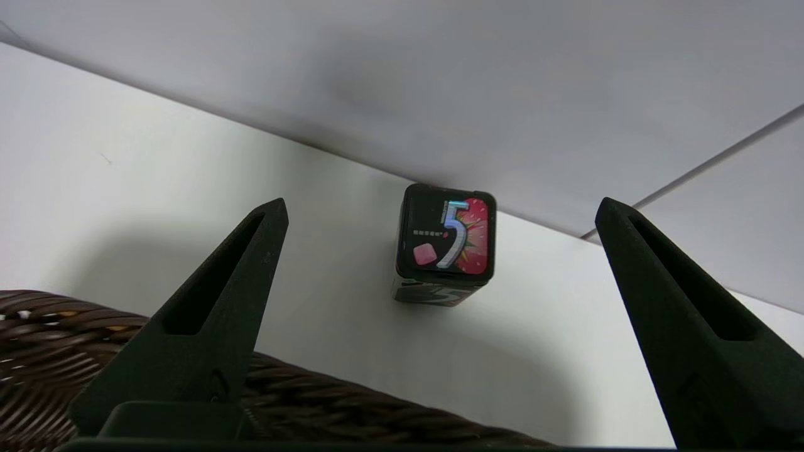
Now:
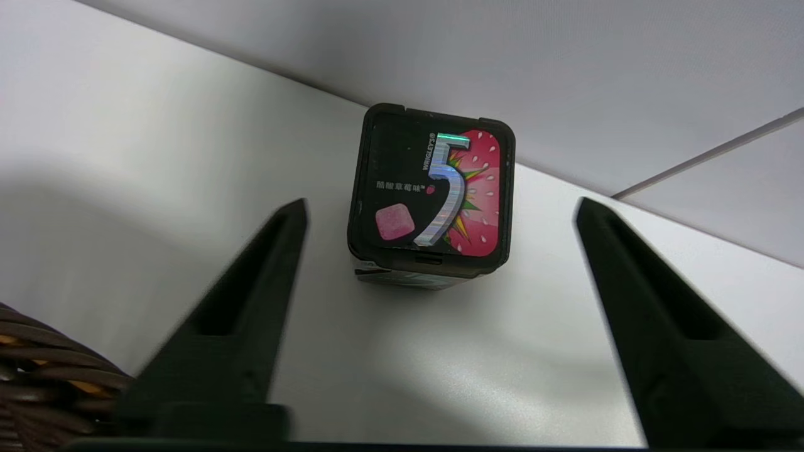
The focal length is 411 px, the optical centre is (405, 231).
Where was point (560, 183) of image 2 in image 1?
[540, 228]
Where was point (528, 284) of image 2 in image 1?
[519, 302]
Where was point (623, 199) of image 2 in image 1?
[589, 239]
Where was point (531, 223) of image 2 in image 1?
[520, 258]
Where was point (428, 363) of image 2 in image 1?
[447, 361]
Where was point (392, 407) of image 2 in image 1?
[421, 393]
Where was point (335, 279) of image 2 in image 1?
[378, 300]
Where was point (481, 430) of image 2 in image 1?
[487, 411]
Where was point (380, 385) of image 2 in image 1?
[412, 376]
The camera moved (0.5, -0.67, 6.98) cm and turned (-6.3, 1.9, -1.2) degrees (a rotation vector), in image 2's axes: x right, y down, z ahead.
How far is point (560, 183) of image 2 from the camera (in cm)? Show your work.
Match in image 1: (540, 228)
Lens distortion: small
Corrected for the turn = (540, 228) rotated by (6.3, -1.9, 1.2) degrees = (526, 186)
Shift in x = 526 - 560 = -34 px
Pixels from centre = 526 - 405 = 121 px
Depth = (focal length * move right - pixels from centre * move ahead) / shift = (411 * 0.5 - 121 * 6.98) / (-34) = (205.5 - 844.58) / (-34) = -639.08 / (-34) = 18.8 cm
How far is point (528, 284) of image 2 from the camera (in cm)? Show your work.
Match in image 1: (519, 302)
Lens distortion: small
Corrected for the turn = (519, 302) rotated by (6.3, -1.9, 1.2) degrees = (502, 258)
Shift in x = 502 - 528 = -26 px
Pixels from centre = 502 - 405 = 97 px
Depth = (focal length * move right - pixels from centre * move ahead) / shift = (411 * 0.5 - 97 * 6.98) / (-26) = (205.5 - 677.06) / (-26) = -471.56 / (-26) = 18.1 cm
